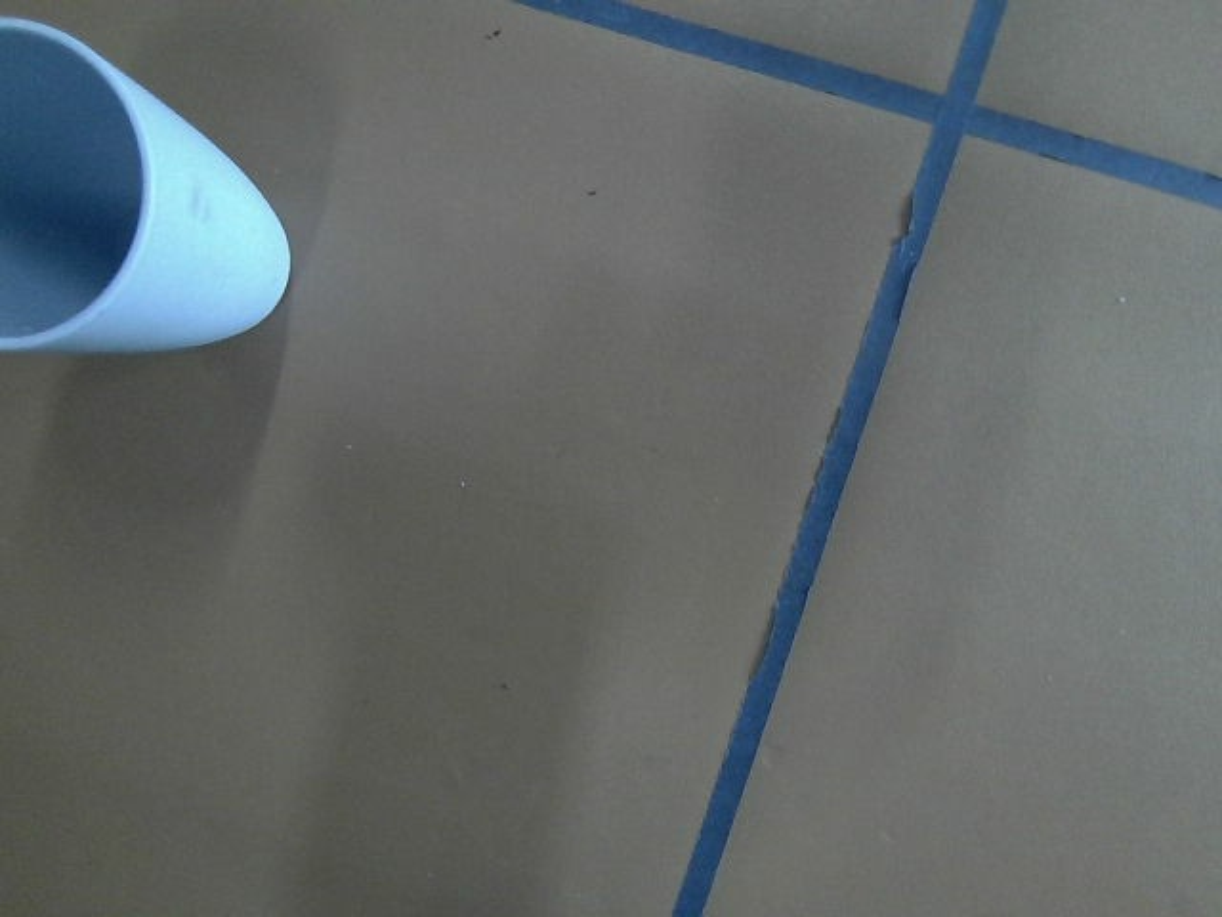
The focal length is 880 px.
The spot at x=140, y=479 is 0 in above the work surface.
